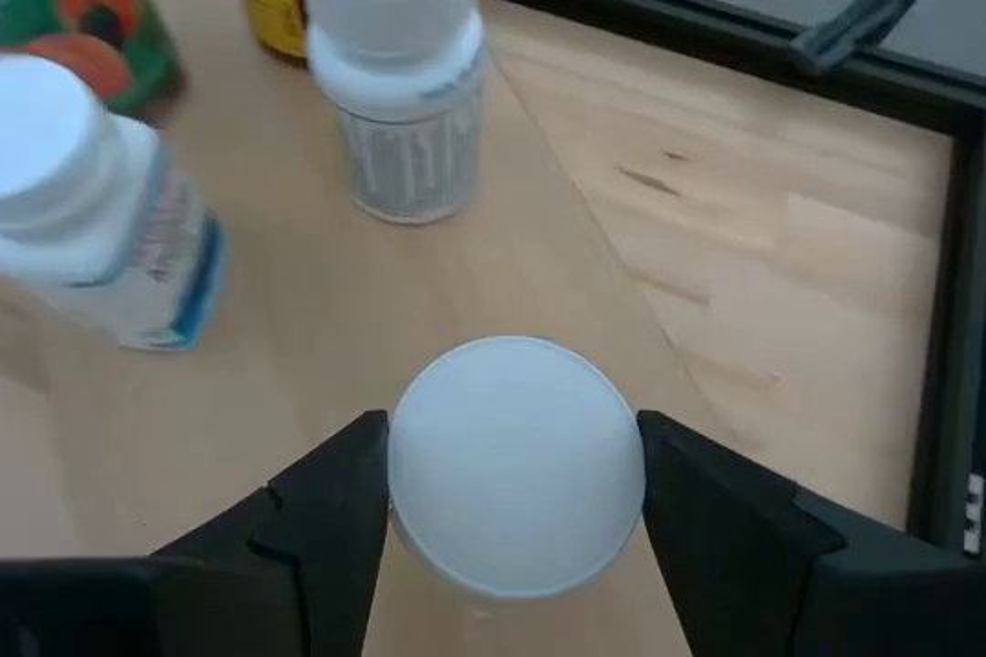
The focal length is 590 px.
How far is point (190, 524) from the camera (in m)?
0.18
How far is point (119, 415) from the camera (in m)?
0.19
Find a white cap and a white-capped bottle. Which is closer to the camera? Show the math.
White cap: at (517, 475), depth ≈ 9.8 cm
White-capped bottle: at (397, 48), depth ≈ 14.7 cm
Depths: 9.8 < 14.7
Answer: white cap
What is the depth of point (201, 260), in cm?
18.7
